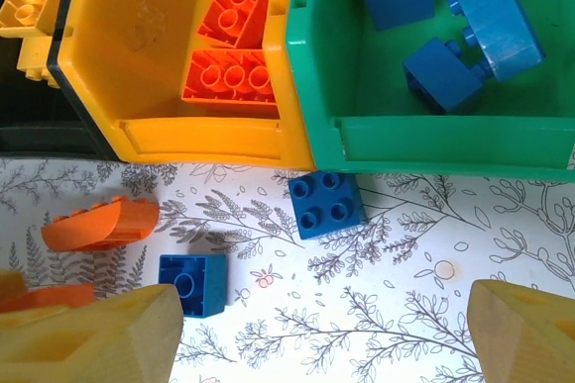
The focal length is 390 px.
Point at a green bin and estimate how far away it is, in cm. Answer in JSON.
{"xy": [446, 128], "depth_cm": 15.4}
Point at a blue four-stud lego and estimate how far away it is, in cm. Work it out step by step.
Position in the image: (326, 205)
Opposite edges: (293, 210), (359, 193)
Size in pixels = √((359 − 293)² + (210 − 193)²) = 68 px
Physical size ≈ 3.4 cm
Depth = focal length × physical size ÷ size in pixels = 390 × 3.4 ÷ 68 = 19.5 cm
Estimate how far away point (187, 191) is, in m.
0.243
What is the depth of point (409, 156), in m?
0.165
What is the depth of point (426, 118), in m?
0.155
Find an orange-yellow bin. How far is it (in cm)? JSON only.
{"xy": [148, 45], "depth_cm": 22.8}
